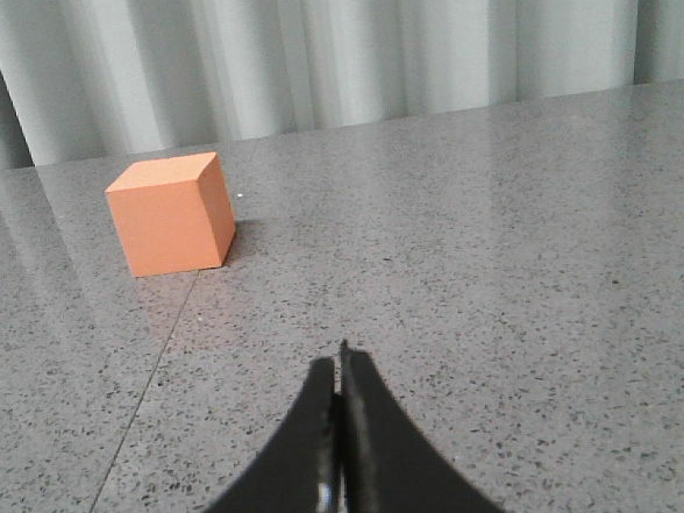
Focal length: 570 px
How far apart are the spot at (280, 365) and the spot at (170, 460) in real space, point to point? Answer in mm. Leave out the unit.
65
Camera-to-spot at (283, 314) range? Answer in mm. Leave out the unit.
313
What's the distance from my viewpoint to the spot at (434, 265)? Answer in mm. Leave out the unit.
340
